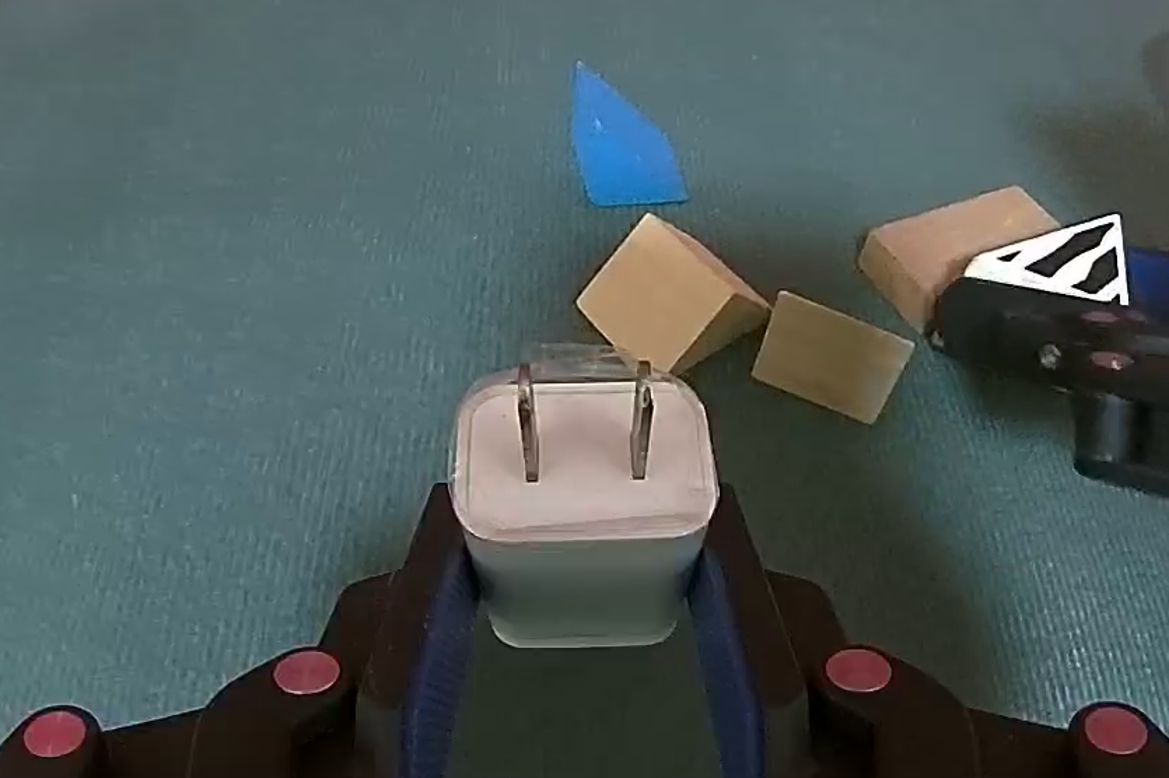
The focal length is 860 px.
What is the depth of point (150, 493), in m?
0.15
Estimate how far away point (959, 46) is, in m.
0.31
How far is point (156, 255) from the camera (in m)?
0.20
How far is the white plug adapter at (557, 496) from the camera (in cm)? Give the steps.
Actual size ≈ 3.1 cm
Endpoints: (451, 496), (718, 496)
Size in the image = 718 - 451 = 267 px
Distance = focal length · actual size / size in the image = 860 · 3.1 / 267 = 10.0 cm
